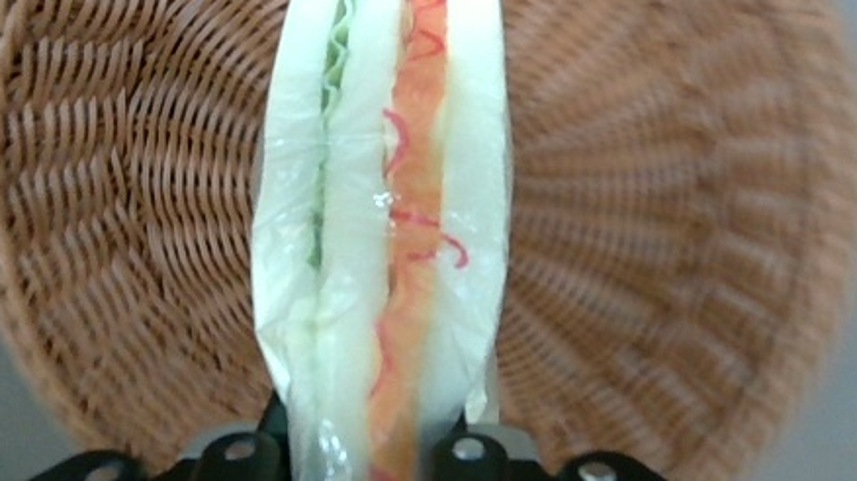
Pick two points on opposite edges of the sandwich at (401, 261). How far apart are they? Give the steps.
Real span ≈ 4.7 cm
Edges: (250, 255), (504, 266)
Span in the image = √((504 − 250)² + (266 − 255)²) = 254 px
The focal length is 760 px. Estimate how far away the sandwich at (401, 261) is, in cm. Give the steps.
Depth = focal length × real span ÷ span in the image = 760 × 4.7 ÷ 254 = 14.1 cm
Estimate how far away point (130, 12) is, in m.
0.268
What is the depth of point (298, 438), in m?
0.126
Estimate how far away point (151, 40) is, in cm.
28.2
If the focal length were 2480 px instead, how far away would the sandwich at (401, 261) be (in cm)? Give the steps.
Depth = focal length × real span ÷ span in the image = 2480 × 4.7 ÷ 254 = 45.9 cm
